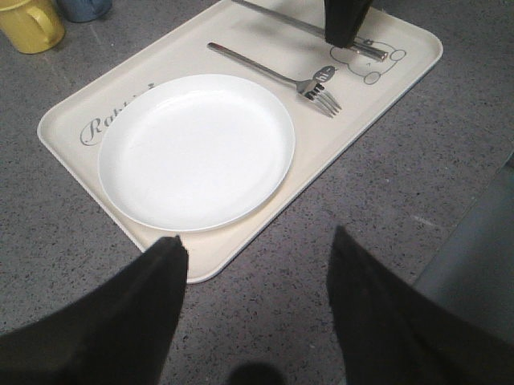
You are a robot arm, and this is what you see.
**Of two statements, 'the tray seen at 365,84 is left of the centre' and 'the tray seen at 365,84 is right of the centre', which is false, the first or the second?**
the first

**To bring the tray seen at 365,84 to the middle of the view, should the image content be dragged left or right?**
left

